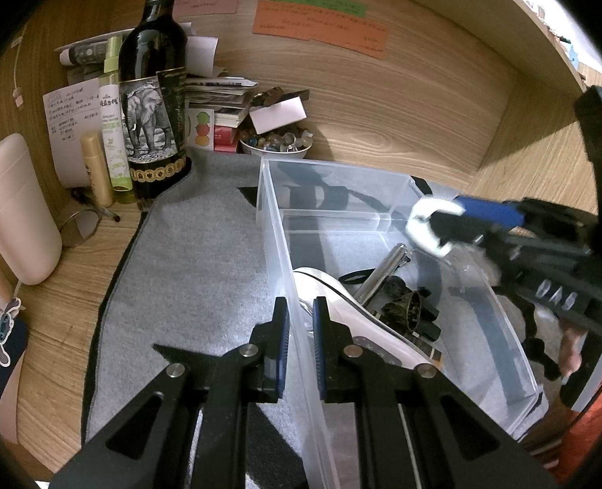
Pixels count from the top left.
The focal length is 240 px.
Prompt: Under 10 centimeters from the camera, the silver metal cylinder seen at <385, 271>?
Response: no

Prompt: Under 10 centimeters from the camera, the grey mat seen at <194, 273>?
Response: no

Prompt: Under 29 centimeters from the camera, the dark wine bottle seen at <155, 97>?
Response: yes

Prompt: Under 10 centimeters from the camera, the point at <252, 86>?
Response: no

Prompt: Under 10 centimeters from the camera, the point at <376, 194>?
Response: no

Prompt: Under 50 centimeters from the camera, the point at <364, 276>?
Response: yes

